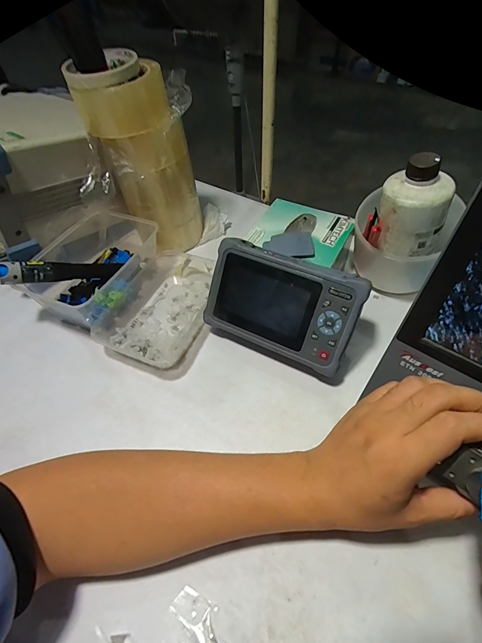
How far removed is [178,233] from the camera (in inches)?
19.89

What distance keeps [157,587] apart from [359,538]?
6.84 inches

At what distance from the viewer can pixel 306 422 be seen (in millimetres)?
351

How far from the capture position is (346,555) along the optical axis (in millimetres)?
278

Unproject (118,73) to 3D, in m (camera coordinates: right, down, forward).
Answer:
(-0.134, -0.270, 0.359)

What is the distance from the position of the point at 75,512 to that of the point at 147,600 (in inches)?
3.95

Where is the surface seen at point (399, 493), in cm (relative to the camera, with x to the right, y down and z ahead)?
(10.5, 11.4, 22.0)

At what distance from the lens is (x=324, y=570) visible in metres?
0.272

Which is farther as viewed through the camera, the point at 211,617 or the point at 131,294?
the point at 131,294

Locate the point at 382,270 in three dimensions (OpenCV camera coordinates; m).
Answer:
(0.185, -0.067, 0.432)

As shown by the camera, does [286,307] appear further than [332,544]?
Yes

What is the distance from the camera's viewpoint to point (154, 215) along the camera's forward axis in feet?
1.570

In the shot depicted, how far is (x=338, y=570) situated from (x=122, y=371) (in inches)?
11.55

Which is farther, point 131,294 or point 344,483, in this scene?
point 131,294

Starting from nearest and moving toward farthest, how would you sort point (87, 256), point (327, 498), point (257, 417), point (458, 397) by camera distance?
point (458, 397) < point (327, 498) < point (257, 417) < point (87, 256)

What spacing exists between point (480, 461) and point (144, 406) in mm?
302

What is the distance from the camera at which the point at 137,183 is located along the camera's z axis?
43.6cm

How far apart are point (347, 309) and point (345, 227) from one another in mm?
152

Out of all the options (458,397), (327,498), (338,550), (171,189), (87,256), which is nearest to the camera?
(458,397)

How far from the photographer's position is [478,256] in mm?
210

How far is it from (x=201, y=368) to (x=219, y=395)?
4.3cm

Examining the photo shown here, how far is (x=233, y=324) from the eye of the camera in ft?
1.292

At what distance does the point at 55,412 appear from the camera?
0.371 m
